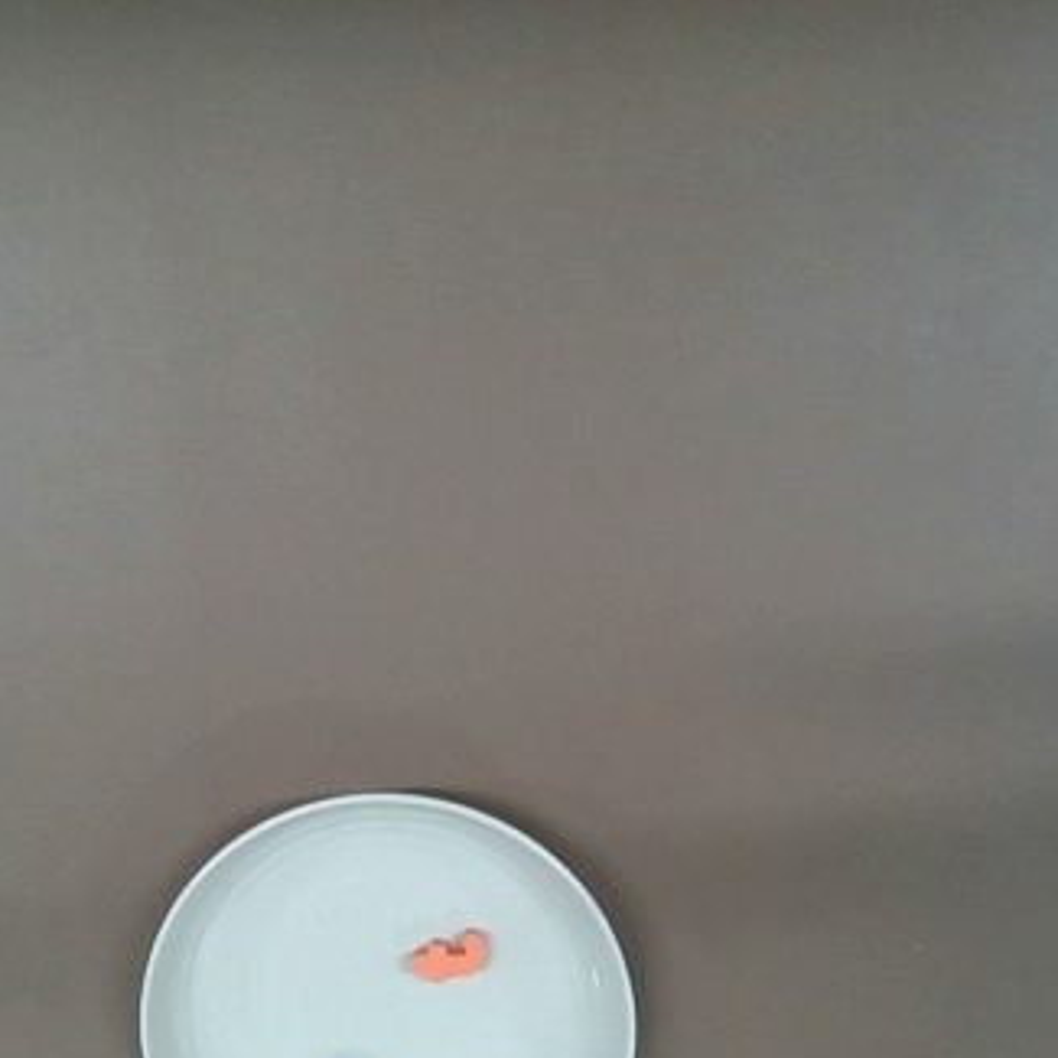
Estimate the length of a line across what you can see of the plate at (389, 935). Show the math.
Physical size ≈ 19.8 cm
Opposite edges: (141, 1027), (633, 1027)
Apparent size = 633 − 141 = 492 px
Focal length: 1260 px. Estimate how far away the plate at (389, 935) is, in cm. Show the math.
Distance from the camera = focal length × physical size / apparent size = 1260 × 19.8 / 492 = 50.7 cm
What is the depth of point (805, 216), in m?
0.47
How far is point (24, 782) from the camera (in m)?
0.52
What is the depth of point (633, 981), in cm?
52.0
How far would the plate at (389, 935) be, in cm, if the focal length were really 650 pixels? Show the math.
Distance from the camera = focal length × physical size / apparent size = 650 × 19.8 / 492 = 26.2 cm
